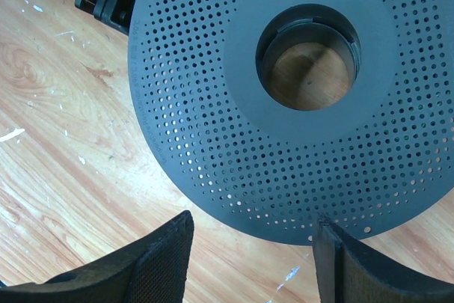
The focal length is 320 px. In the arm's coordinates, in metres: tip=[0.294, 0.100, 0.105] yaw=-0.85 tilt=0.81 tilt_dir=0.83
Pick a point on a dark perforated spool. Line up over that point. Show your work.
Dark perforated spool: at (268, 168)
Spot straight below the gripper: (260, 211)
Offset right in the image ≈ 0.004 m
Offset up in the image ≈ 0.023 m
Image right, in the arm's axes = (cos(yaw), sin(yaw)) = (cos(-0.85), sin(-0.85)) = (0.660, -0.751)
Image up, in the arm's axes = (-sin(yaw), cos(yaw)) = (0.751, 0.660)
Move = offset right × image right + offset up × image up = 0.004 × (0.660, -0.751) + 0.023 × (0.751, 0.660) = (0.020, 0.012) m
Target = tip + move = (0.294, 0.100) + (0.020, 0.012) = (0.314, 0.112) m
Distance to move = √(0.020² + 0.012²) = 0.023 m
Already lined up (within 0.02 m)? 0.023 ≥ 0.02, so no
